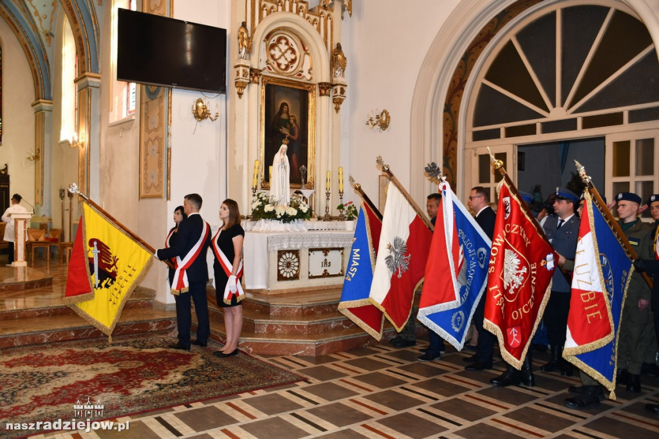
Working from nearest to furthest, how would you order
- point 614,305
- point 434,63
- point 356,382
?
1. point 614,305
2. point 356,382
3. point 434,63

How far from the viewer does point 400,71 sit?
8.70 m

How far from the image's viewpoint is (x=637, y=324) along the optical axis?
4.83 metres

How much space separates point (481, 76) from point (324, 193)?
3.00 meters

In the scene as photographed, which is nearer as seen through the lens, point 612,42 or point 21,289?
point 612,42

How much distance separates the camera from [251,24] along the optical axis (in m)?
8.43

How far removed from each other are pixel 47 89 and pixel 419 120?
39.1ft

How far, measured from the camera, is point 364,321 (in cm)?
609

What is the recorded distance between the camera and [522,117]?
7.78m

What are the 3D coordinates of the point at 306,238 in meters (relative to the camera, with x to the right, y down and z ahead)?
(-0.32, 0.26, 7.61)

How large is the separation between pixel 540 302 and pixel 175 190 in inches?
206

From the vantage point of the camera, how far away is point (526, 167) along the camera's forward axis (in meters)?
9.80

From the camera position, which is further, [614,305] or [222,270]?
[222,270]

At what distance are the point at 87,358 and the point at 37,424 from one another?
6.15 feet

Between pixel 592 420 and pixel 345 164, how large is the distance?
6.20 m

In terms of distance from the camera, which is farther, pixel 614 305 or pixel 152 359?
pixel 152 359

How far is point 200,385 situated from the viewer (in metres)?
4.90

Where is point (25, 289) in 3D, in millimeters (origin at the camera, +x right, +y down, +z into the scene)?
(-4719, 1084, 8789)

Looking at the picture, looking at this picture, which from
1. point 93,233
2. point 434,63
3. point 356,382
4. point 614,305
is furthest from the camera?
point 434,63

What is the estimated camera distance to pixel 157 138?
8.23m

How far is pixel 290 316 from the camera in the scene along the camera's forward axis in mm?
6695

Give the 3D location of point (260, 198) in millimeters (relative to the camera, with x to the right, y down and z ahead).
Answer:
(-946, -286, 7742)

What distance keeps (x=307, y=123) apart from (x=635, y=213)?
5402mm
